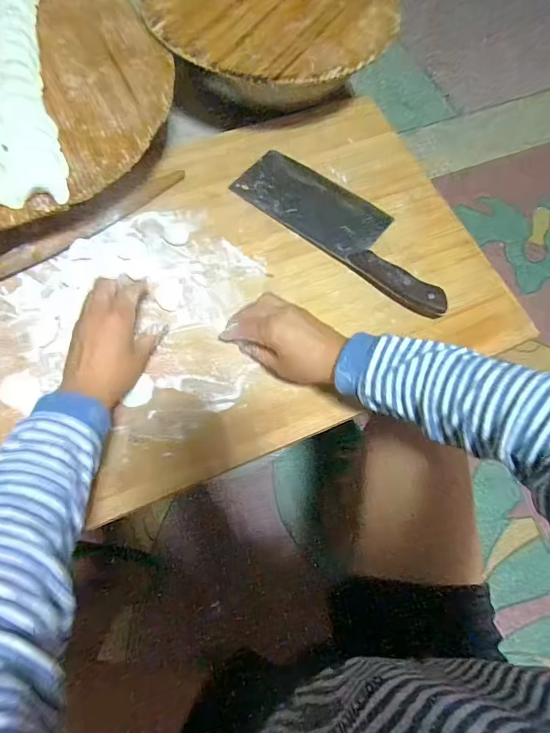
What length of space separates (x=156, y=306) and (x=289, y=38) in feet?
1.292

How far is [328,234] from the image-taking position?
537 mm

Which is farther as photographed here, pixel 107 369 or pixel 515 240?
pixel 515 240

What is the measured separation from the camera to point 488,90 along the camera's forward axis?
1672mm

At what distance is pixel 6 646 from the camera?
0.232 metres

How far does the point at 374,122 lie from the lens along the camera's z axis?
62.7 cm

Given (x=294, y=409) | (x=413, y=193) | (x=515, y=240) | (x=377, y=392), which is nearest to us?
(x=377, y=392)

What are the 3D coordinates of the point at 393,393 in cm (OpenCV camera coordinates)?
(10.6, 2.4, 37.0)

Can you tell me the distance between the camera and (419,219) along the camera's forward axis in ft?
1.839

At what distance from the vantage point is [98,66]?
1.697 ft

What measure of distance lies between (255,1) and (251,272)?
0.380m

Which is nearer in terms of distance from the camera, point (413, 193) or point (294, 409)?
point (294, 409)

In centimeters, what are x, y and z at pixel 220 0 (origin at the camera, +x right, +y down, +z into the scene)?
(-7.4, -49.2, 56.0)

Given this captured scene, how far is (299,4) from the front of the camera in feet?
1.858

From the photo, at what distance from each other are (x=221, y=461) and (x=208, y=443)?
0.079 ft

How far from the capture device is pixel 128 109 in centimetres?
49.1

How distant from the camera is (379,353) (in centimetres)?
38.0

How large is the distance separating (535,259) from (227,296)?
1090 mm

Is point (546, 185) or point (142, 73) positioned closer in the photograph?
point (142, 73)

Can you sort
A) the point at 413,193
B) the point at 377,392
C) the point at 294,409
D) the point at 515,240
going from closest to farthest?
1. the point at 377,392
2. the point at 294,409
3. the point at 413,193
4. the point at 515,240

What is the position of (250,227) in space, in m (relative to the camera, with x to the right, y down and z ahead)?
(-0.032, -0.181, 0.543)

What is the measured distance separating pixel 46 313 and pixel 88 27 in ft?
1.266

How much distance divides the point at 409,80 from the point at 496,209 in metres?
0.594
